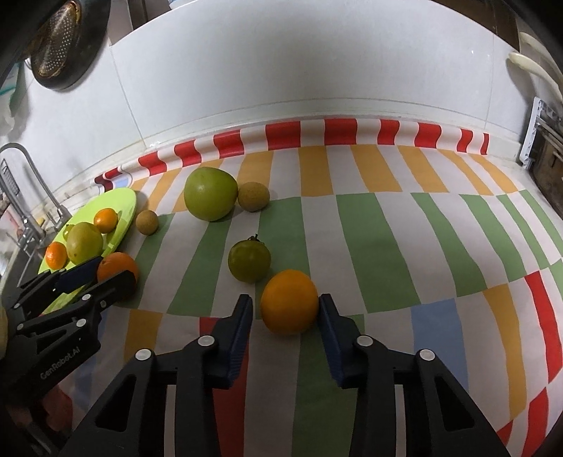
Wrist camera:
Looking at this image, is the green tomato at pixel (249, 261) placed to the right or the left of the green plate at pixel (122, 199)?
Right
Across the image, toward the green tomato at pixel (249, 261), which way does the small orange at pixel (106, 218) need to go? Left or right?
Right
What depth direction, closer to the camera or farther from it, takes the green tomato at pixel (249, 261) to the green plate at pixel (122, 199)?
Farther
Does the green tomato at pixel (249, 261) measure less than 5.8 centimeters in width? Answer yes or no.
Yes
